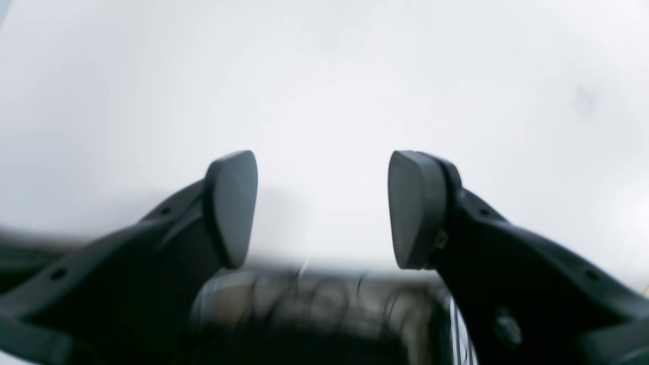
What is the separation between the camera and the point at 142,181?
0.655 ft

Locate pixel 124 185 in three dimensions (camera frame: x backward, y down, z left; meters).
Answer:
(-0.201, 0.000, 0.151)

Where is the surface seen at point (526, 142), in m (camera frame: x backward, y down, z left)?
(-0.161, -0.025, -0.115)

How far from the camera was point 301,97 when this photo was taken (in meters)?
0.19

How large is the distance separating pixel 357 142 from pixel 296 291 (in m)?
0.10

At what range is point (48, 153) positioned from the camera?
216mm

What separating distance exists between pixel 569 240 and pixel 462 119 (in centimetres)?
8.8

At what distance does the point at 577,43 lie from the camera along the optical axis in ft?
0.54

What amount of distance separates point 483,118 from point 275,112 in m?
0.14

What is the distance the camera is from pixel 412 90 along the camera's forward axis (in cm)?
17.8

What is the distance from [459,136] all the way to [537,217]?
0.06m

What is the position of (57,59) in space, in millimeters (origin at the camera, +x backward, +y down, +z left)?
(-233, -109, 236)

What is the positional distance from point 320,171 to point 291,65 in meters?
0.08

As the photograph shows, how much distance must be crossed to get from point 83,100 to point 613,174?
371 millimetres

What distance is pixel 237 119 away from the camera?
0.643 ft

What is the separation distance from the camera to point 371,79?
18.4cm

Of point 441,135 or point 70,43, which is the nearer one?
point 441,135

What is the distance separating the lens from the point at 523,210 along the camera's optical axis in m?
0.15

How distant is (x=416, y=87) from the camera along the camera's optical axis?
178mm

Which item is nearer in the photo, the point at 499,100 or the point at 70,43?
the point at 499,100

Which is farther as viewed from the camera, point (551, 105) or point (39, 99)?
point (39, 99)
